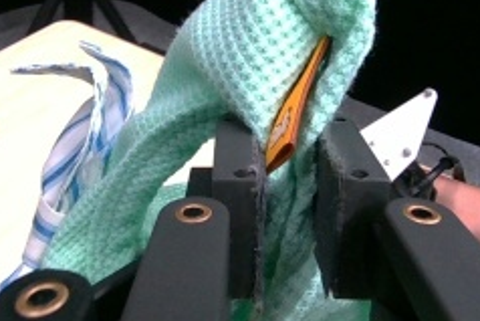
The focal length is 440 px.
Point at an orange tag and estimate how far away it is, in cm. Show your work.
Position in the image: (295, 110)
Opposite edges: (272, 170), (311, 53)
Span in the image = √((311 - 272)² + (170 - 53)²) = 123 px
Real span ≈ 2.7 cm
Distance = focal length · real span / span in the image = 440 · 2.7 / 123 = 9.7 cm
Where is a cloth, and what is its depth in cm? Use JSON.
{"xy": [259, 47], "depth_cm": 9.4}
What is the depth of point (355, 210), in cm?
7.8
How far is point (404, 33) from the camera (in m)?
1.10
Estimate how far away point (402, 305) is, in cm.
6.7
